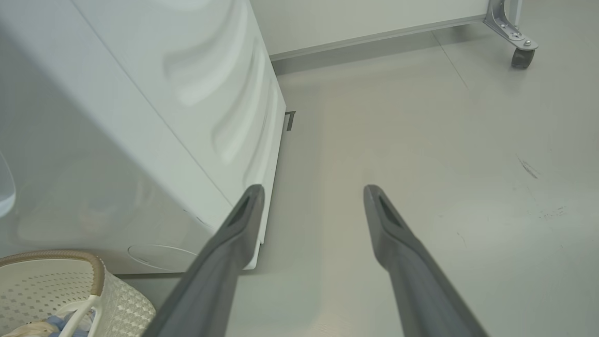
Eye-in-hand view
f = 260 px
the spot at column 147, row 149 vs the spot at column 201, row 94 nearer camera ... the spot at column 147, row 149
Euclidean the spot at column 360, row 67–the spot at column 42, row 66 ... 32.3 inches
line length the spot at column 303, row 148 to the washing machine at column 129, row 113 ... 17.5 inches
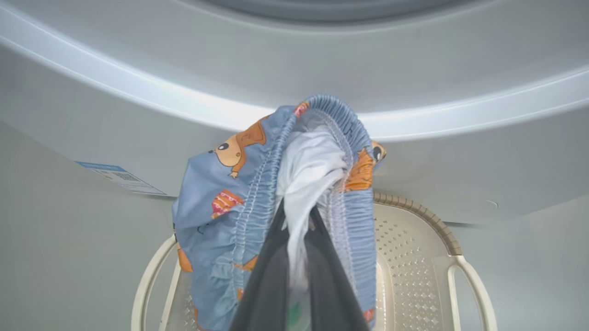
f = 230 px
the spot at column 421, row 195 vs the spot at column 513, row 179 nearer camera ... the spot at column 513, row 179
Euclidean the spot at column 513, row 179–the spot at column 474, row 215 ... 5.0 inches
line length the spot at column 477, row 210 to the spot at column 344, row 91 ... 9.0 inches
